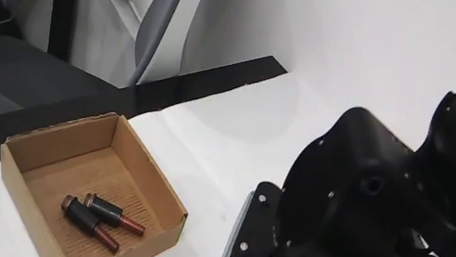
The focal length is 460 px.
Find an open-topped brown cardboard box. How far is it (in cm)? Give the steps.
Location: (56, 150)
Edges: (25, 226), (154, 162)
Size in pixels = √((154 - 25)² + (226 - 162)²) = 144 px
Actual size ≈ 13.8 cm
Depth = focal length × actual size / size in pixels = 460 × 13.8 / 144 = 44.1 cm
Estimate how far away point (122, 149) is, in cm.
51.1
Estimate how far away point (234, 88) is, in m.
0.71
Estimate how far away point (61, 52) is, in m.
1.32
